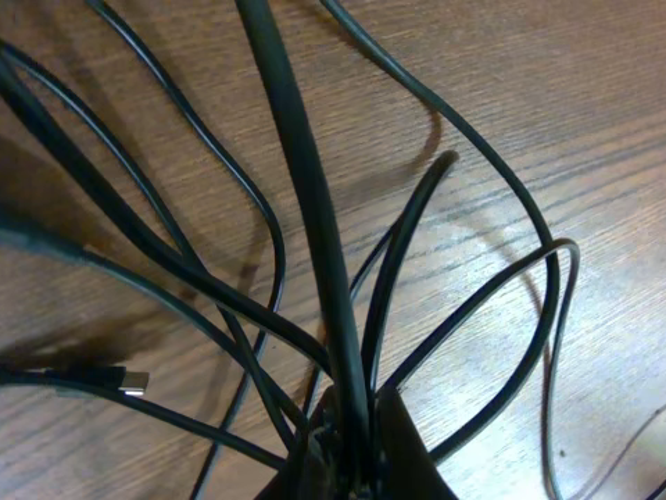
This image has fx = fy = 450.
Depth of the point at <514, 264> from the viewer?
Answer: Looks like 199 mm.
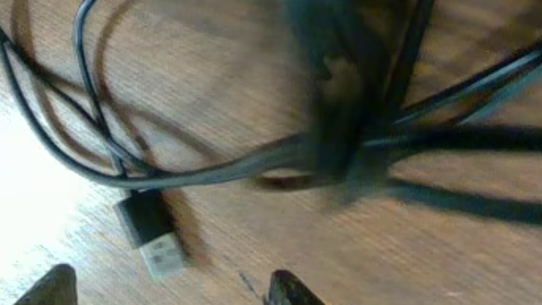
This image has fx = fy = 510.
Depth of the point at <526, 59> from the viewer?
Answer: Looks like 137 mm.
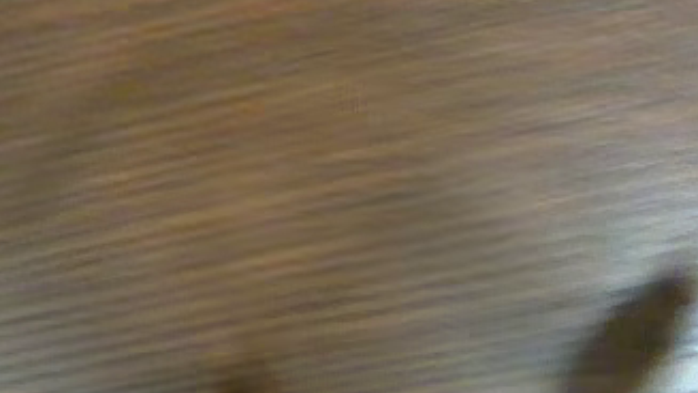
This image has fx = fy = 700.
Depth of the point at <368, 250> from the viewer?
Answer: Looks like 91 mm.
